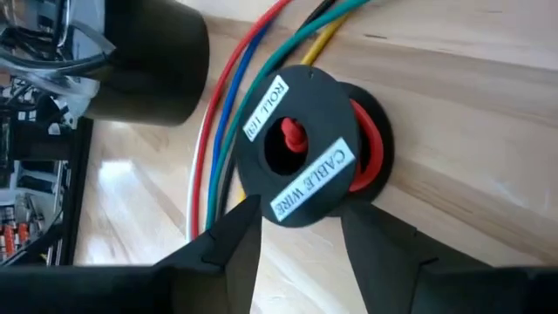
The distance separating the dark cylinder at (155,30) from the fingertips is 155 mm.
